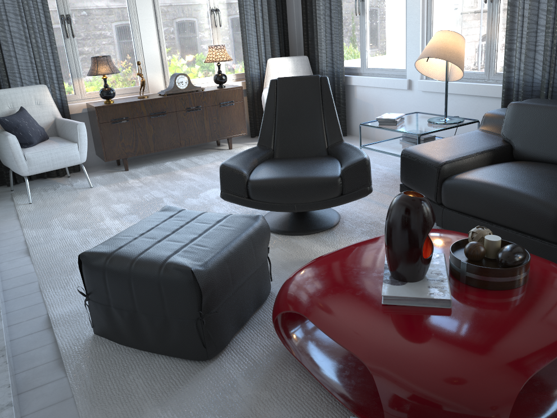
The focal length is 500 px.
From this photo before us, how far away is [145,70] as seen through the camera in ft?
15.6

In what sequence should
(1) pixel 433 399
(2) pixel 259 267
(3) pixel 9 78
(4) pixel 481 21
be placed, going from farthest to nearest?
(3) pixel 9 78 > (4) pixel 481 21 > (2) pixel 259 267 > (1) pixel 433 399

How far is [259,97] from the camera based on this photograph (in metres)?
5.32

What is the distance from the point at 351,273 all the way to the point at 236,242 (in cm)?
46

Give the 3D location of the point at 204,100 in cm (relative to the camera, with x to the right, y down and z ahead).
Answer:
(-69, -102, 462)

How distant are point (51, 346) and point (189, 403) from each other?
0.71 m

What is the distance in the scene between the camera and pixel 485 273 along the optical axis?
153 centimetres

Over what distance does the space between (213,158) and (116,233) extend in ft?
5.78

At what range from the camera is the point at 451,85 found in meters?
3.88

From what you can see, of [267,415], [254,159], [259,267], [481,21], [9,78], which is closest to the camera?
[267,415]

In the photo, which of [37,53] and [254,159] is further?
[37,53]

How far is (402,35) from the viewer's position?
4310mm

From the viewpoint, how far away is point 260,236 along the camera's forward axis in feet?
6.77

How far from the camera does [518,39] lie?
324 centimetres

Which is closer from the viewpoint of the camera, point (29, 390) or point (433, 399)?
point (433, 399)

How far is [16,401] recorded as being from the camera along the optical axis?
61.5 inches

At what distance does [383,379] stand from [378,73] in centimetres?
384

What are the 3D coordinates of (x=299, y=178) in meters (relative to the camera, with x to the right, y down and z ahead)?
(0.11, -0.16, 2.63)

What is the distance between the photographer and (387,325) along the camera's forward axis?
1.43 meters

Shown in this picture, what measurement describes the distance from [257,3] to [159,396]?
14.1ft

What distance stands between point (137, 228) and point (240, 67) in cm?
357

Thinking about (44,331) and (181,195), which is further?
(181,195)

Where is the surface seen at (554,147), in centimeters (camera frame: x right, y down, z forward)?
(143, -32, 257)
